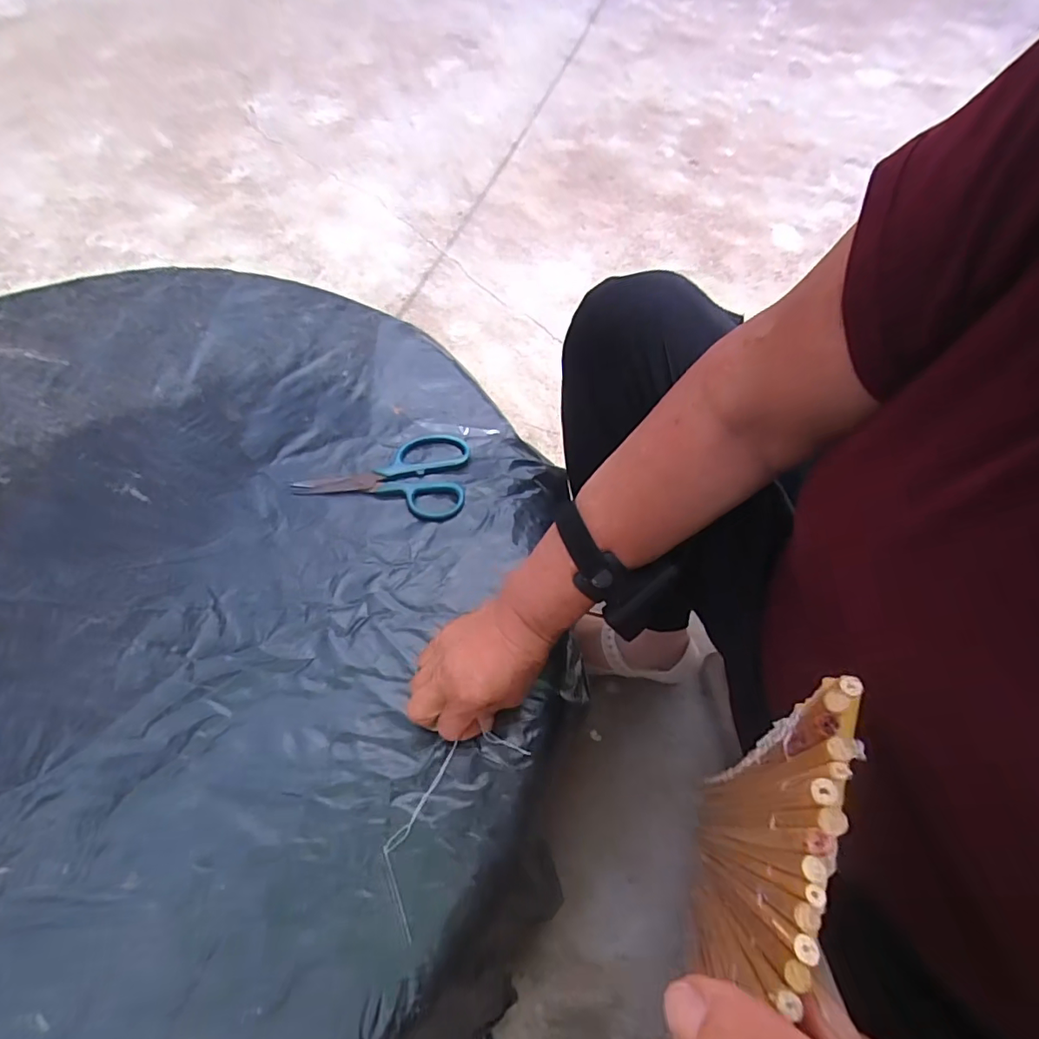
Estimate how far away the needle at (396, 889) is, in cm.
39.4
